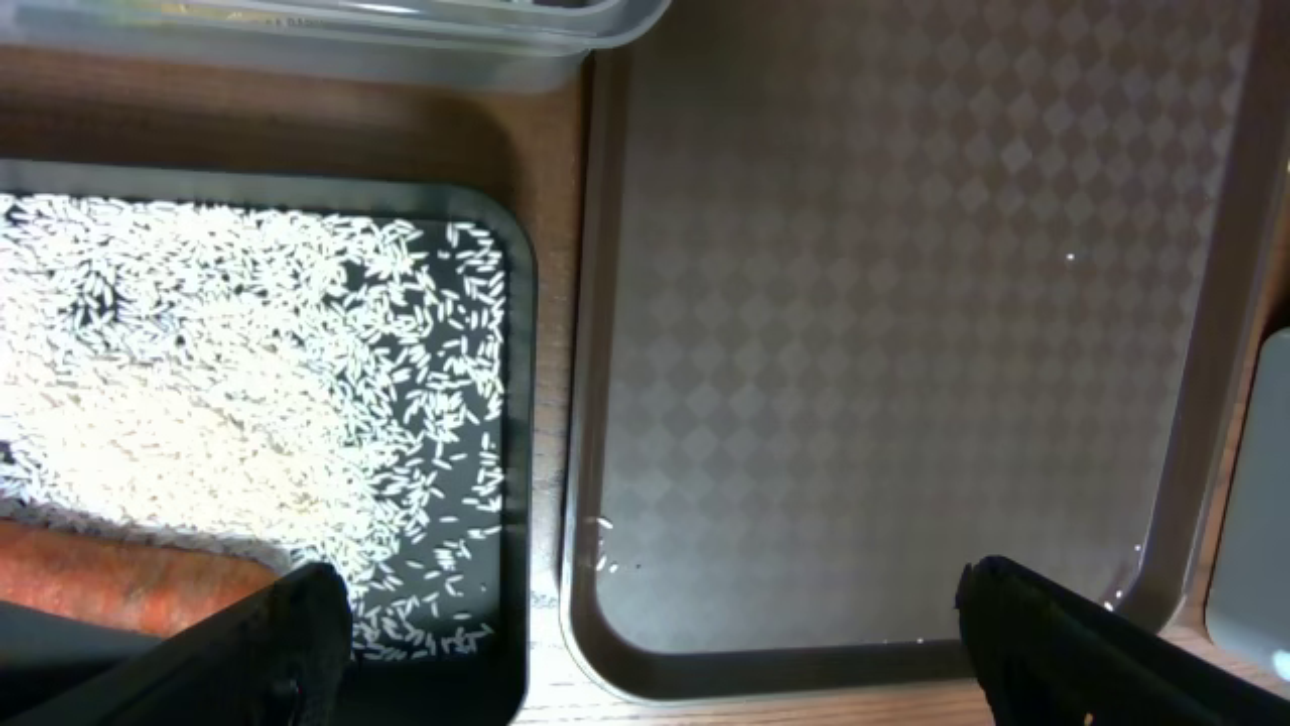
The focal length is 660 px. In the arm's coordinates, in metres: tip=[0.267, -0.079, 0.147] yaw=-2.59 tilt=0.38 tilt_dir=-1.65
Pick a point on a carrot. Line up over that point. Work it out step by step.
Carrot: at (123, 585)
Going straight down, the gripper lands at: (552, 392)
Offset right in the image ~ -0.138 m
Offset up in the image ~ -0.055 m
Image right, in the arm's axes = (cos(yaw), sin(yaw)) = (cos(-2.59), sin(-2.59)) = (-0.852, -0.524)
Image up, in the arm's axes = (-sin(yaw), cos(yaw)) = (0.524, -0.852)
Move = offset right * image right + offset up * image up = -0.138 * (-0.852, -0.524) + (-0.055) * (0.524, -0.852) = (0.089, 0.119) m
Target = tip + move = (0.267, -0.079) + (0.089, 0.119) = (0.356, 0.040) m
Length of the move = sqrt(0.089**2 + 0.119**2) = 0.149 m
Lined up before moving (within 0.02 m)? 0.149 >= 0.02, so no
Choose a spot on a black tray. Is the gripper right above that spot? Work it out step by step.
Black tray: at (934, 198)
Going straight down, the gripper lands at: (552, 392)
Offset right in the image ~ 0.154 m
Offset up in the image ~ 0.074 m
Image right, in the arm's axes = (cos(yaw), sin(yaw)) = (cos(-2.59), sin(-2.59)) = (-0.852, -0.524)
Image up, in the arm's axes = (-sin(yaw), cos(yaw)) = (0.524, -0.852)
Move = offset right * image right + offset up * image up = 0.154 * (-0.852, -0.524) + 0.074 * (0.524, -0.852) = (-0.092, -0.144) m
Target = tip + move = (0.267, -0.079) + (-0.092, -0.144) = (0.175, -0.223) m
Length of the move = sqrt((-0.092)**2 + (-0.144)**2) = 0.171 m
Lined up (within 0.02 m)? 0.171 >= 0.02, so no
